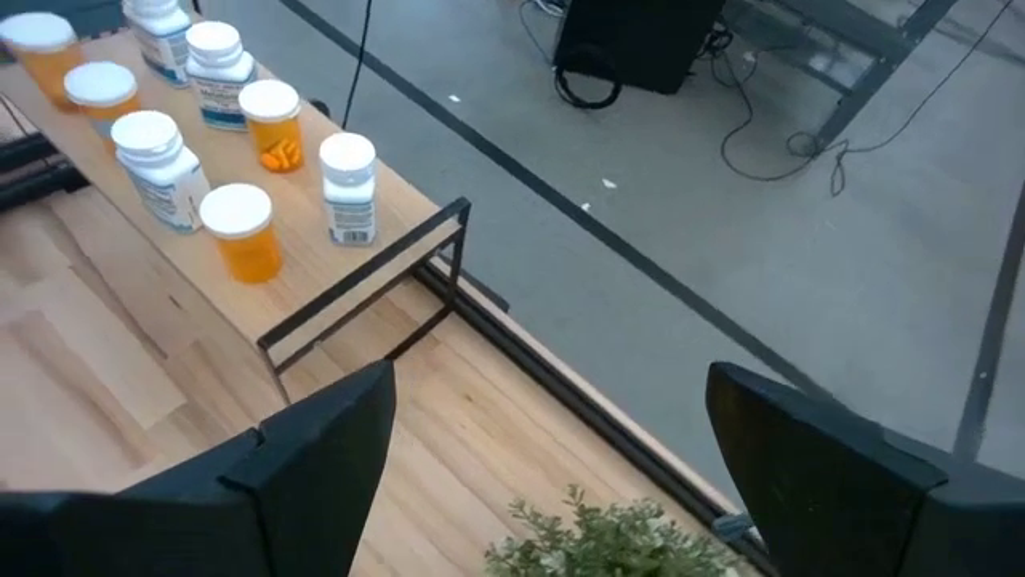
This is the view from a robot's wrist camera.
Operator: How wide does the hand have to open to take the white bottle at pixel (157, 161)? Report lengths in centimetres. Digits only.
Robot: 4.5
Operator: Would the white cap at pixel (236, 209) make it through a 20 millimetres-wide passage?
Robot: No
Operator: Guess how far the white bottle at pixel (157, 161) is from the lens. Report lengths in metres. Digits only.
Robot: 0.357
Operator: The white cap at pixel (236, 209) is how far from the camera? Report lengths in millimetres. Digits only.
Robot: 355
